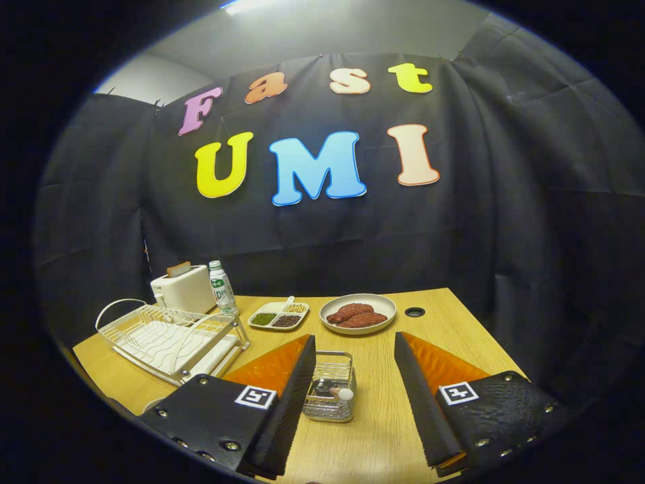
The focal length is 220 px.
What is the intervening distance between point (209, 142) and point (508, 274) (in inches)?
54.47

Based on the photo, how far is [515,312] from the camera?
510 millimetres

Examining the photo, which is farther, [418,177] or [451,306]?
[418,177]

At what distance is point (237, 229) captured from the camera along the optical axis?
0.847 m

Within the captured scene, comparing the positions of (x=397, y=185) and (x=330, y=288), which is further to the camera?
(x=330, y=288)

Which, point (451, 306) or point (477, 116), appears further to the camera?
point (477, 116)

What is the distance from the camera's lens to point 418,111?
690 millimetres

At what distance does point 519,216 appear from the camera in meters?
0.520

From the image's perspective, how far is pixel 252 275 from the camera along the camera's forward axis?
85.9cm

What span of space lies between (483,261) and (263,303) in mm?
822

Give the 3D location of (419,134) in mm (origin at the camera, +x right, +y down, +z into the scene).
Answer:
(353, -483, 695)

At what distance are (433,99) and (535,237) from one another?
764mm

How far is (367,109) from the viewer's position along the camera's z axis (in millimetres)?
728

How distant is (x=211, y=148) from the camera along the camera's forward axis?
823 mm

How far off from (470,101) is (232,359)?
4.192 ft

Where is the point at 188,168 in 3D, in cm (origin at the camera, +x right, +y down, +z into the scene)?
(-64.8, -39.7, 84.6)

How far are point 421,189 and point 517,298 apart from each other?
584mm

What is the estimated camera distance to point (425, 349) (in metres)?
0.104

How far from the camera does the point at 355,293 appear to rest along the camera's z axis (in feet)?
2.649

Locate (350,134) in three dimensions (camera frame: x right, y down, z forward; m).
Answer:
(0.091, -0.473, 0.749)

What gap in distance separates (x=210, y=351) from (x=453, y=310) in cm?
61.5
